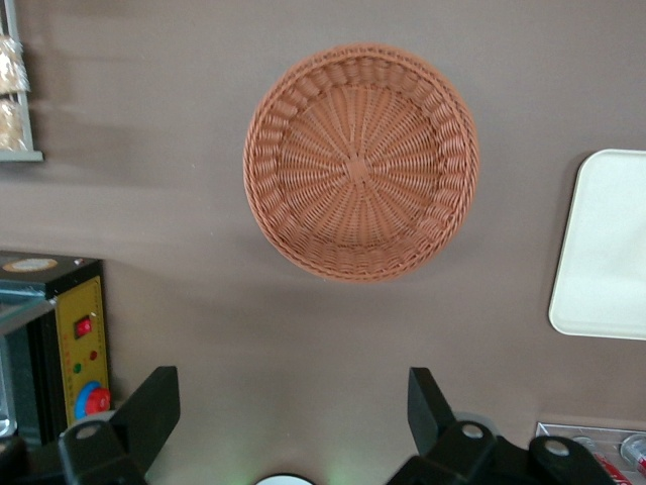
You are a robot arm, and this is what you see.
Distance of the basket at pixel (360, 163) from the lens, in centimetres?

Looks like 52.7 centimetres.

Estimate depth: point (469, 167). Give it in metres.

0.477 metres from the camera.

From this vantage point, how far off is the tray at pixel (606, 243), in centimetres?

Its depth is about 54.6 centimetres.

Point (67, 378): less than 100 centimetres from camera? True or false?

true

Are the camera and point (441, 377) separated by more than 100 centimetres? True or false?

false

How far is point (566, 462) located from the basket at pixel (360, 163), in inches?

About 18.3 inches apart.

